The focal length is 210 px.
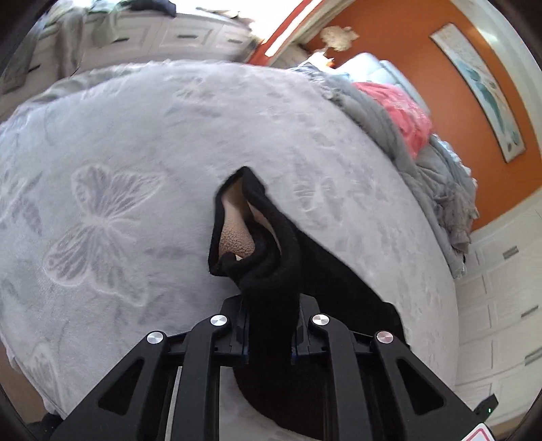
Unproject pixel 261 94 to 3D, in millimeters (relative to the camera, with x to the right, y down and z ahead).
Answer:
(-22, -279, 374)

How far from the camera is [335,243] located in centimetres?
29.7

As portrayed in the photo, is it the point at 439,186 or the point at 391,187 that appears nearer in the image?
the point at 391,187

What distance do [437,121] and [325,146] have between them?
1.745 meters

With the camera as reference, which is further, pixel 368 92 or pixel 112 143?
pixel 368 92

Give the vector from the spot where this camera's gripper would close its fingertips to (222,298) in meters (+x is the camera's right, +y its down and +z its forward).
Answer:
(-0.042, 0.025, 0.039)

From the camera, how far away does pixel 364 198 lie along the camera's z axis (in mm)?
444

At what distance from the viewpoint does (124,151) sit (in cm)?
16.1

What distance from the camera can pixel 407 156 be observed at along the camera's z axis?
87.3 cm

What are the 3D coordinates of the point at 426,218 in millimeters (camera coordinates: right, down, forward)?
(904, -56, 982)

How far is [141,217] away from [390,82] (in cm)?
179.1

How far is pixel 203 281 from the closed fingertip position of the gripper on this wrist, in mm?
68

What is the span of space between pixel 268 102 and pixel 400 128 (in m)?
0.914

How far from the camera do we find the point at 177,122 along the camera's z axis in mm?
214

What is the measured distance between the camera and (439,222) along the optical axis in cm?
106.0

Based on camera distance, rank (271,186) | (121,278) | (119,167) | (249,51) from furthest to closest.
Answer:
(249,51) > (271,186) > (119,167) > (121,278)

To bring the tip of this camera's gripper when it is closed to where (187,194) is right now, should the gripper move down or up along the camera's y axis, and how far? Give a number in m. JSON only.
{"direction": "up", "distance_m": 0.068}

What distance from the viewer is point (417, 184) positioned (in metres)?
0.948

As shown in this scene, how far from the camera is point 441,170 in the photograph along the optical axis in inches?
42.42

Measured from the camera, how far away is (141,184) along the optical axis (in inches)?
6.44

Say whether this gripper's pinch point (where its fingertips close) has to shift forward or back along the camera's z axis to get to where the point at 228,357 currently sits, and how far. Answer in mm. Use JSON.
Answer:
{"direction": "back", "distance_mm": 68}

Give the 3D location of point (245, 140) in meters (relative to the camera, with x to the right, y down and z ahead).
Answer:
(-0.037, -0.121, 0.272)

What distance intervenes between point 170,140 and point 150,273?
14.7 centimetres

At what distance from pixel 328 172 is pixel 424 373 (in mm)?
377

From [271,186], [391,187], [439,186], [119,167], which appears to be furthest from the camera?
[439,186]

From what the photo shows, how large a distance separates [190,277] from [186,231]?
0.134ft

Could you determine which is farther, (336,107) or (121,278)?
(336,107)
